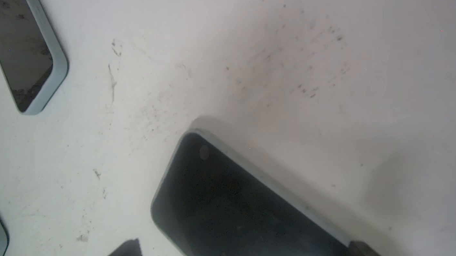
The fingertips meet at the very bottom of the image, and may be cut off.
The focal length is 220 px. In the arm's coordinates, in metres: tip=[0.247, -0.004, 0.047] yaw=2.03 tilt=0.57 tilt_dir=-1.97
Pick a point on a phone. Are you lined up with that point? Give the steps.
Phone: at (24, 41)
Going straight down, the gripper lands at: (261, 218)
Error right in the image ≈ -0.230 m
Error up in the image ≈ 0.120 m
Image right, in the arm's axes = (cos(yaw), sin(yaw)) = (cos(2.03), sin(2.03)) = (-0.443, 0.896)
Image up, in the arm's axes = (-sin(yaw), cos(yaw)) = (-0.896, -0.443)
Move = error right × image right + error up × image up = -0.230 × (-0.443, 0.896) + 0.120 × (-0.896, -0.443) = (-0.006, -0.259) m
Goal = tip + move = (0.247, -0.004) + (-0.006, -0.259) = (0.241, -0.263) m
Length of the move = √((-0.006)² + (-0.259)²) = 0.259 m
Lined up (within 0.02 m)? 0.259 ≥ 0.02, so no
